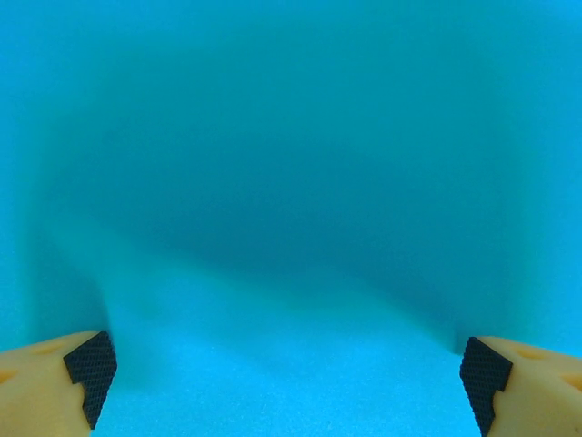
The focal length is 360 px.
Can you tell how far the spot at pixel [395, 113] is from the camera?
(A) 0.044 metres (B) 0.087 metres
B
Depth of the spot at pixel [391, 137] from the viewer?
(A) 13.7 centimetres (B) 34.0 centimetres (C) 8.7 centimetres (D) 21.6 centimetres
C
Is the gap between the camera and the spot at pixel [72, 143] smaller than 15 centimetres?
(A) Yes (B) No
A
